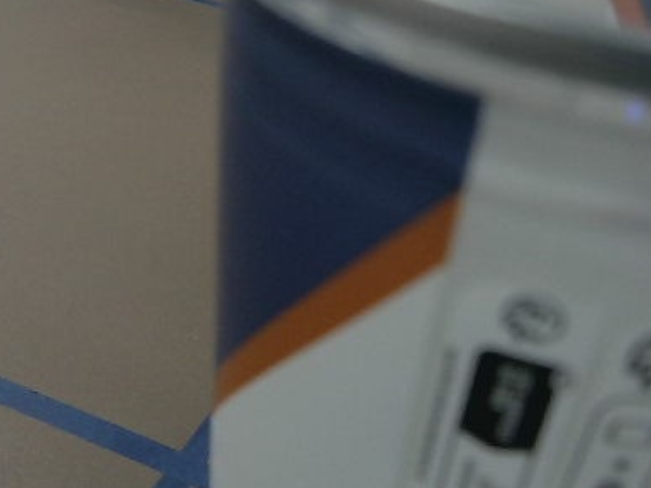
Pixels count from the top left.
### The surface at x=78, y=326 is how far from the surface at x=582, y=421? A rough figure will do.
about 11 in

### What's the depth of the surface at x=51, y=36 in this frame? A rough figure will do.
about 22 in

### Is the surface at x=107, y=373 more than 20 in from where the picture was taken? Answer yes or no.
no

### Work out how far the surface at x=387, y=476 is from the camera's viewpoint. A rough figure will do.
about 4 in

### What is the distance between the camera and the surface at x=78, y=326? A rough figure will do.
about 13 in

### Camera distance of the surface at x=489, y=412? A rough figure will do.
about 3 in

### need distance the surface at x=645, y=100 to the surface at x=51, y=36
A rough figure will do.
about 21 in

